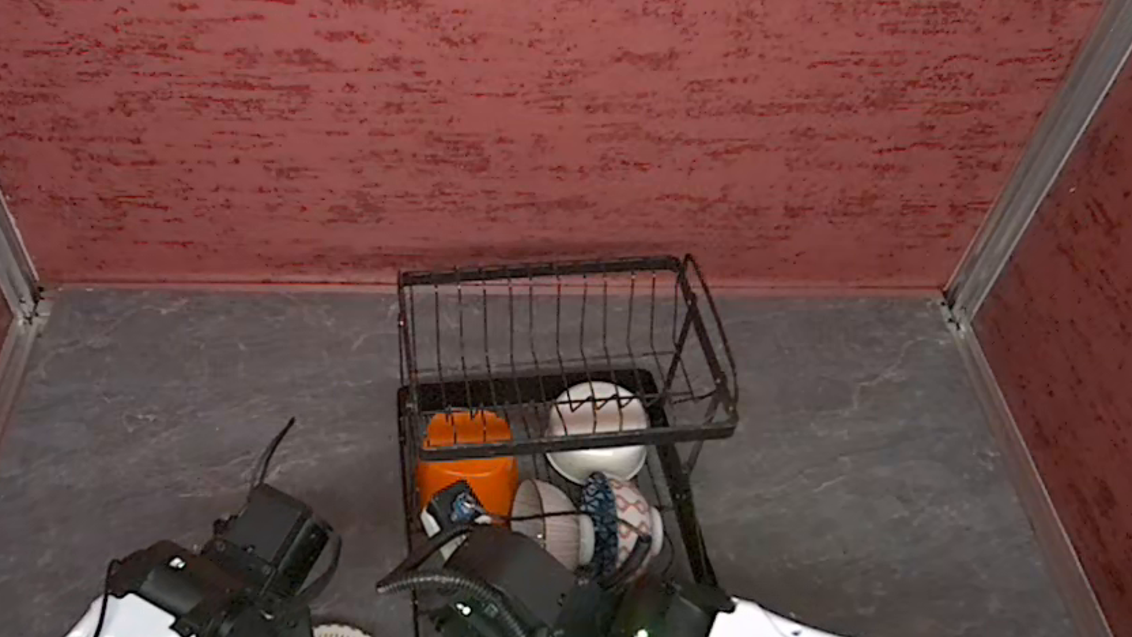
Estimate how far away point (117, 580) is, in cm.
57.8
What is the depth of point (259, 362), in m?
1.18
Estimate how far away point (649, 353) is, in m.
0.92
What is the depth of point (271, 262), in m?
1.24
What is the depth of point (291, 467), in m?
1.07
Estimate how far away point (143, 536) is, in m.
1.02
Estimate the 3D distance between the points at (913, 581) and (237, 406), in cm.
74.4
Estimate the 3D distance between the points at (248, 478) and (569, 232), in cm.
48.3
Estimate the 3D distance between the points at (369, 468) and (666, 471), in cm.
31.7
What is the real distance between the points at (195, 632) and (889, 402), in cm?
88.1
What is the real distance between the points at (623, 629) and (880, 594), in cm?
53.6
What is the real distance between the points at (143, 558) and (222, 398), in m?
0.55
